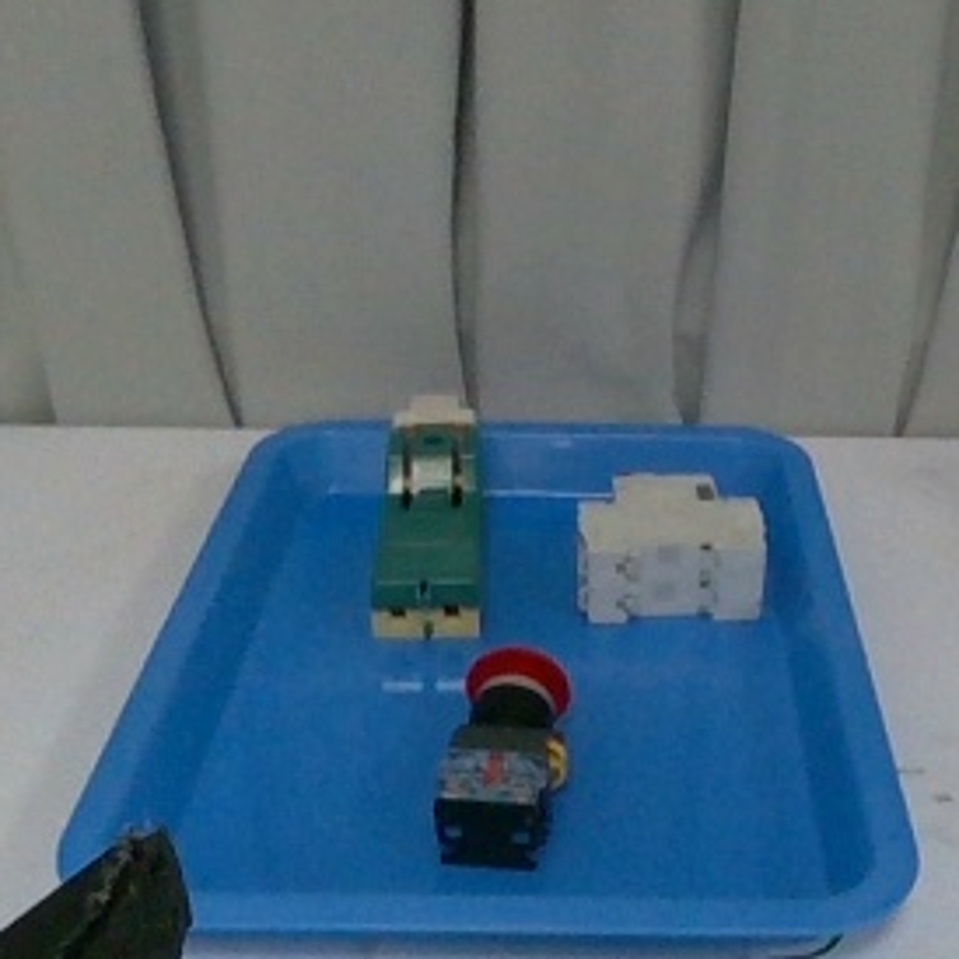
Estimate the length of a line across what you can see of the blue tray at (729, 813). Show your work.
Actual span ≈ 26.4 cm
Edges: (141, 674), (869, 690)
Apparent span = sqrt((869 - 141)^2 + (690 - 674)^2) = 728 px
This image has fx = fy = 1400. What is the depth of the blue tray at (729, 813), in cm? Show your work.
Depth = focal length * actual span / apparent span = 1400 * 26.4 / 728 = 50.8 cm
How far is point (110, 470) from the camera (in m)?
0.721
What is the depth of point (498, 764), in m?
0.468
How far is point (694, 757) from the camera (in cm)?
52.9
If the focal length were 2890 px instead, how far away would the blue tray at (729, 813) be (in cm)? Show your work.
Depth = focal length * actual span / apparent span = 2890 * 26.4 / 728 = 104.8 cm
